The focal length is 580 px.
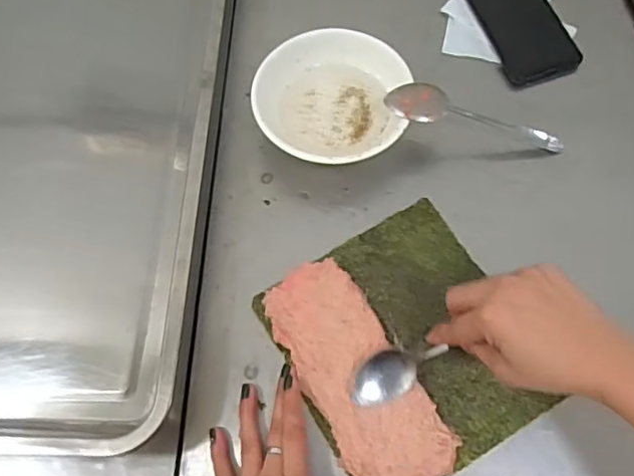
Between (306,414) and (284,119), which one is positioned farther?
(284,119)

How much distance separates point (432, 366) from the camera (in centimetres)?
47.1

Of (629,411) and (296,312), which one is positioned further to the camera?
(296,312)

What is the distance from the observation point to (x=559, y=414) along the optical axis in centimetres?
45.1

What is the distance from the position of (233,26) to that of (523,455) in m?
0.495

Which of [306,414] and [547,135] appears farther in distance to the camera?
[547,135]

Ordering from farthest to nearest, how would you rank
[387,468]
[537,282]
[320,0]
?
[320,0], [387,468], [537,282]

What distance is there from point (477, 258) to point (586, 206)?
108mm

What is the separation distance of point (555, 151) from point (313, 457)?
0.346 metres

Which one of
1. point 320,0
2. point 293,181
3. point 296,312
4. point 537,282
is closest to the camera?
point 537,282

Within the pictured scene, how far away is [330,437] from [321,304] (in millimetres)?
103

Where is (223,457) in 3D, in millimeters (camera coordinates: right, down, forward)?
(-70, 164, 446)

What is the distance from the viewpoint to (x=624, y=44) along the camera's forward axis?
1.896 feet

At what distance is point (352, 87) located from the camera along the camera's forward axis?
1.848ft

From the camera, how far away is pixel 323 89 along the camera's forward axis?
0.563 m

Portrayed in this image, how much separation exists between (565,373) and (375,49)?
326 millimetres

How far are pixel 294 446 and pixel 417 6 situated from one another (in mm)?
458

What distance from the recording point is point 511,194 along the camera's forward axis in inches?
20.60

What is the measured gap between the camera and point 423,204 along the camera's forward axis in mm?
529

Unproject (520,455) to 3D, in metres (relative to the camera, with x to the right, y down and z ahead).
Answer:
(0.153, 0.164, 0.442)

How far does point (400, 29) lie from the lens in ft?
1.989

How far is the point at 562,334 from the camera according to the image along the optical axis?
0.350m

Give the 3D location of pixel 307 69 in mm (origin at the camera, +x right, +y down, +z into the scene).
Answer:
(-9, -167, 570)
